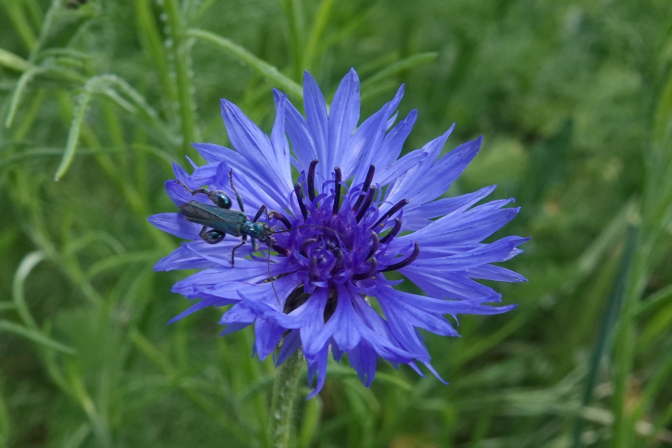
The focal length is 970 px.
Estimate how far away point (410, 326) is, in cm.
10.3
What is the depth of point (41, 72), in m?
0.121
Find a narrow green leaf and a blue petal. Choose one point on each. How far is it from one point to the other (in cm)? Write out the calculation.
Narrow green leaf: at (250, 60), depth ≈ 11.9 cm
Blue petal: at (471, 256), depth ≈ 10.3 cm
Difference across the image ≈ 3.4 cm
Depth difference = 11.9 - 10.3 = 1.6 cm
Straight-line distance = √(difference across the image² + depth difference²) = √(3.4² + 1.6²) = 3.8 cm
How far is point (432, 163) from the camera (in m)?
0.114
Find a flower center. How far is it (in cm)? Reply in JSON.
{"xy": [341, 232], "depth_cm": 11.4}
